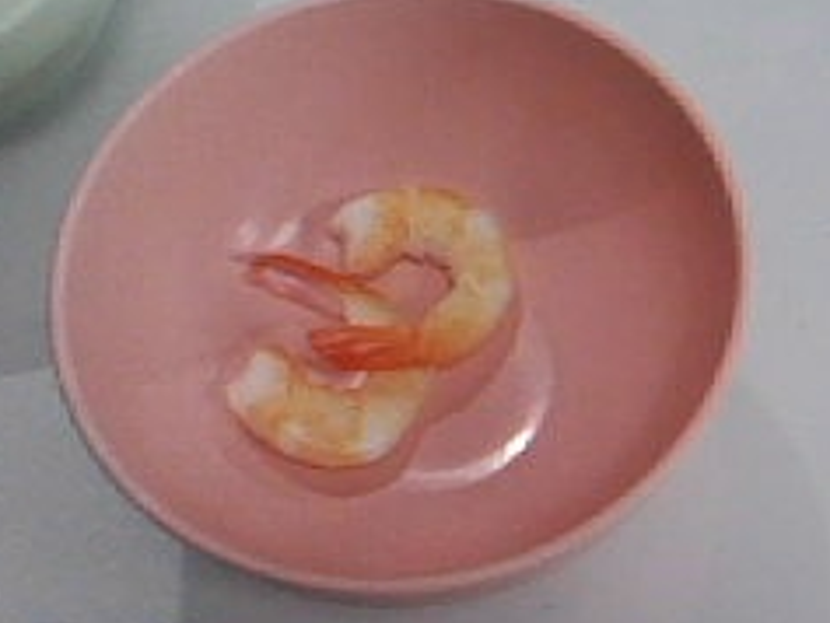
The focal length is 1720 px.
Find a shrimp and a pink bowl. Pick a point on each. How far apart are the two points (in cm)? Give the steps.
Shrimp: at (316, 418), depth ≈ 35.8 cm
Pink bowl: at (488, 92), depth ≈ 37.2 cm
Offset across the image ≈ 7.8 cm
Depth offset = 37.2 - 35.8 = 1.4 cm
Straight-line distance = sqrt(offset across the image^2 + depth offset^2) = sqrt(7.8^2 + 1.4^2) = 7.9 cm
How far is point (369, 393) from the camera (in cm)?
36.1
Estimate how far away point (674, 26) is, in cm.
42.7
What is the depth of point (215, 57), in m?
0.353
